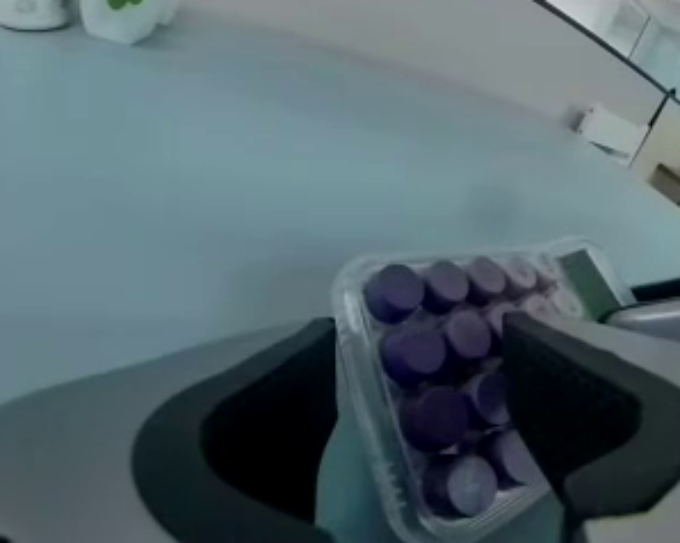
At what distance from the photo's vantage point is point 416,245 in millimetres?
219

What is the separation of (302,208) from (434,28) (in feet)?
1.72

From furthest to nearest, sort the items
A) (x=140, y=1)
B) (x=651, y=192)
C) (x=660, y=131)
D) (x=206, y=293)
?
(x=660, y=131)
(x=651, y=192)
(x=140, y=1)
(x=206, y=293)

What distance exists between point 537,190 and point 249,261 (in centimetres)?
31.9

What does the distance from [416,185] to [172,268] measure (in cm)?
19.0

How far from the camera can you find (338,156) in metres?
0.27

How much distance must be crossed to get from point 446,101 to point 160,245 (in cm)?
45.9

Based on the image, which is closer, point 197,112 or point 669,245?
point 197,112

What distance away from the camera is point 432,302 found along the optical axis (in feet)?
0.37

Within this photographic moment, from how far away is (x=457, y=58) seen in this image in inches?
21.77

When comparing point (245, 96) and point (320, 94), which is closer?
point (245, 96)

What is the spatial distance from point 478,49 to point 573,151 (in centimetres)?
28.9

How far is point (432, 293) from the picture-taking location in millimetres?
111

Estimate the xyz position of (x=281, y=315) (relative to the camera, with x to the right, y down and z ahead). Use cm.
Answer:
(-2.6, 2.0, 16.2)

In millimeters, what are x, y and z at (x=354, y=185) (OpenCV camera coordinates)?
(10, -61, 245)

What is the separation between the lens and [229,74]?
30.2 cm

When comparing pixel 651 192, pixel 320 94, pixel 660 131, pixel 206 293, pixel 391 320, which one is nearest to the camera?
pixel 391 320

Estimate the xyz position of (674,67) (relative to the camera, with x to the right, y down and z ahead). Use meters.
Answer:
(4.684, -2.533, 2.805)

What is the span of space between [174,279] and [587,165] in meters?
0.63

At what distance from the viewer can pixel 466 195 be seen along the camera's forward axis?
0.930 ft

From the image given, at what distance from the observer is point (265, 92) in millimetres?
301

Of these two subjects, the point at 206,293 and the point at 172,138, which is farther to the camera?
the point at 172,138

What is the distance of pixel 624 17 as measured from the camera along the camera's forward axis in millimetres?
2697
